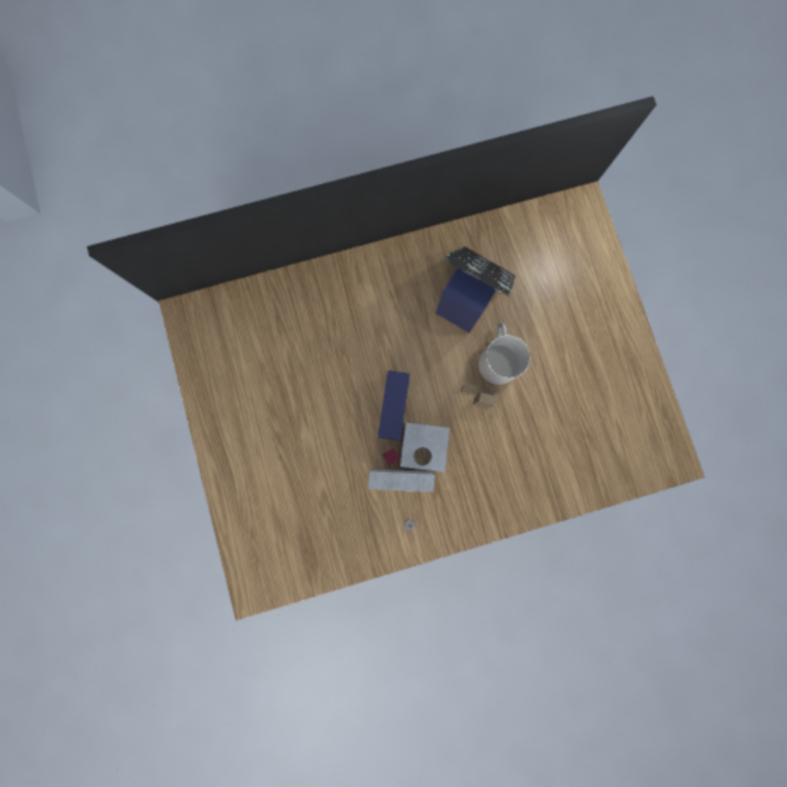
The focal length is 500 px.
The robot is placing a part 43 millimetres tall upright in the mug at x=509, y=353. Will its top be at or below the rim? yes
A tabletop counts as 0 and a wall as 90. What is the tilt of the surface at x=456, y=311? roughly 90°
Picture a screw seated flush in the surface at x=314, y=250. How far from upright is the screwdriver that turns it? roughly 87°
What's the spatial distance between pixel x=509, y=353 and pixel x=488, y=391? roughly 109 millimetres
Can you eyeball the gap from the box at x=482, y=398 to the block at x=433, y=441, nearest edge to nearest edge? roughly 80 millimetres
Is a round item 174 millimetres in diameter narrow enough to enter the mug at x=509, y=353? no
